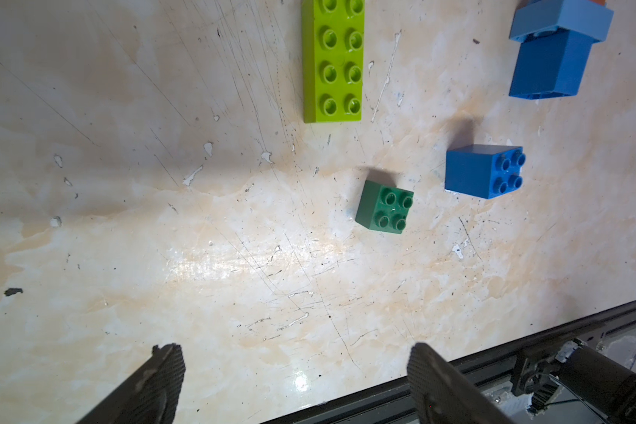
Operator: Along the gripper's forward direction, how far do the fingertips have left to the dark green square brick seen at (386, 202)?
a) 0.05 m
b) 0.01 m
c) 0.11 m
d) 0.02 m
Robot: c
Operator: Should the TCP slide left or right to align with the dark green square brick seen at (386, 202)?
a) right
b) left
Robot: a
